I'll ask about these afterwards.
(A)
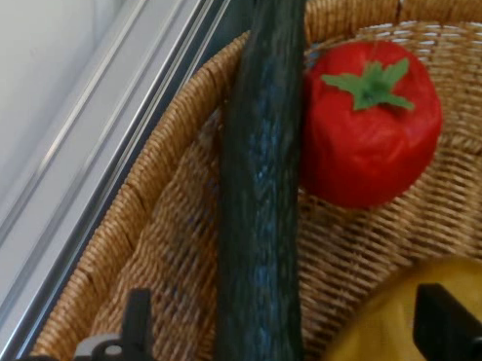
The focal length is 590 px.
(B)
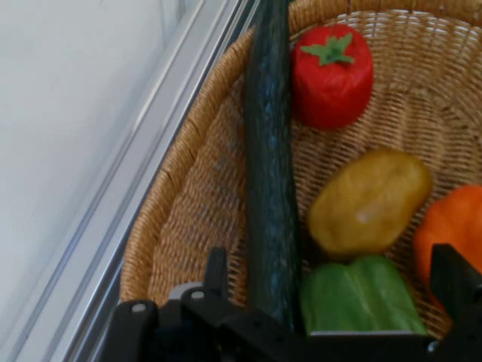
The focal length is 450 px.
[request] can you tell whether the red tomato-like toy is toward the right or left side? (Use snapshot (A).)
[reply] Right.
